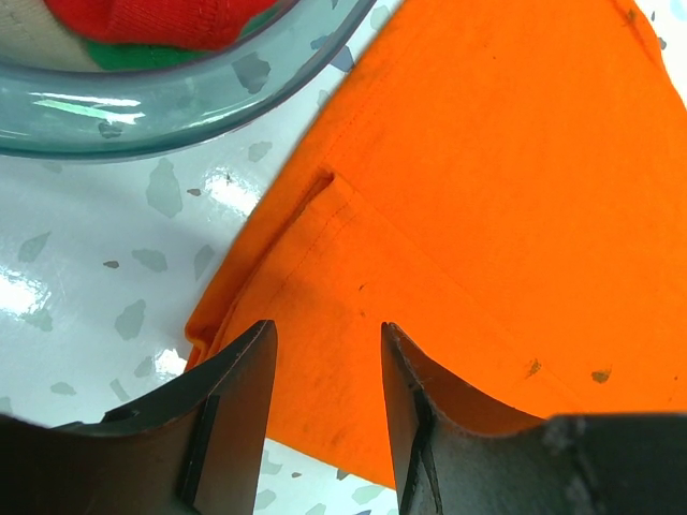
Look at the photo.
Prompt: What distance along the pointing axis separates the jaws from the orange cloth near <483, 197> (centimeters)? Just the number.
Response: 9.7

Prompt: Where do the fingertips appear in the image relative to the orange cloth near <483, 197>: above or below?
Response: below

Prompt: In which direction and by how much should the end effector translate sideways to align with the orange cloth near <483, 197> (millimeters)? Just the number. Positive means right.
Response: 82

